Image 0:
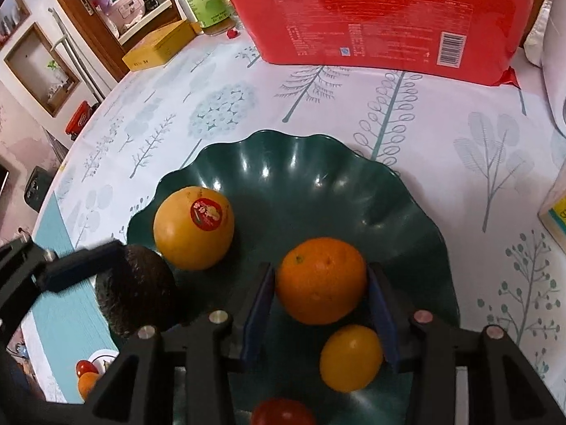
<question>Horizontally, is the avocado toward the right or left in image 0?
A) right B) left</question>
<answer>B) left</answer>
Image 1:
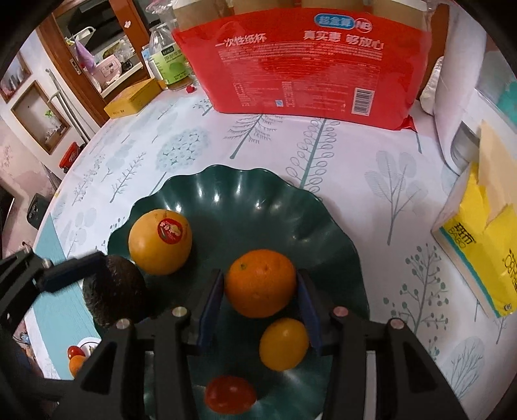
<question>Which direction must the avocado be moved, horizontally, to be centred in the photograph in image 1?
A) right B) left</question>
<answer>A) right</answer>
